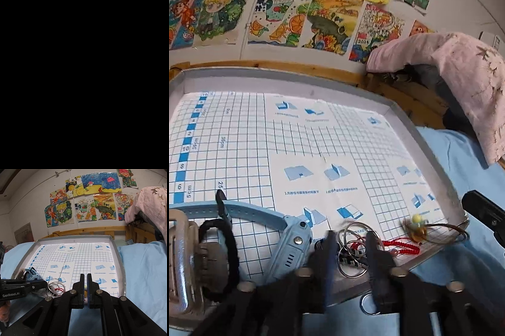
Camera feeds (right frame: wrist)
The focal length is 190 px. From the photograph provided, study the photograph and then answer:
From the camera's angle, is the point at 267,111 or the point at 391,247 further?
the point at 267,111

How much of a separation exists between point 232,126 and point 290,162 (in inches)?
3.01

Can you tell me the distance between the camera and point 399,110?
314 millimetres

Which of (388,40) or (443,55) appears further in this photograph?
(388,40)

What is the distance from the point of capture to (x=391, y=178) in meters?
0.226

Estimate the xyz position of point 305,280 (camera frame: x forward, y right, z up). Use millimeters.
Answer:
(70, -14, -48)

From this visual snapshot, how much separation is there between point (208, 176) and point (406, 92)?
2.707ft

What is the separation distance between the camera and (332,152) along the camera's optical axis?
8.28 inches

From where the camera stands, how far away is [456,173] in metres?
0.289

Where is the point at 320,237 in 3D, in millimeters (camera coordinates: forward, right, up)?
(141, -13, -55)

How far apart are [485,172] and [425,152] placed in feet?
0.590

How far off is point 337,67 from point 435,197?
904 mm

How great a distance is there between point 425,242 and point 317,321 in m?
0.136

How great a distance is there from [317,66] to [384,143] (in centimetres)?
78.7

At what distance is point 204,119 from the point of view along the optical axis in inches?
6.24

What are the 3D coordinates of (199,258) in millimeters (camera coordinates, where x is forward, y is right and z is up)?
(73, -76, -46)

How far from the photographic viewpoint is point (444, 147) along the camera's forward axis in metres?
0.342

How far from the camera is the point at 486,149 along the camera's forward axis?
0.320 metres

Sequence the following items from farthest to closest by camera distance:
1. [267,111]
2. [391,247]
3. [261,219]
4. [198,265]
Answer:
[267,111] → [391,247] → [261,219] → [198,265]

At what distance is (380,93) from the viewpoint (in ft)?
3.069

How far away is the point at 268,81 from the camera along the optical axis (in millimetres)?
225

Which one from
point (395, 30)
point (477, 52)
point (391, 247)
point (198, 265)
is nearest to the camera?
point (198, 265)

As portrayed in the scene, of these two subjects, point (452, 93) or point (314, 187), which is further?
point (452, 93)
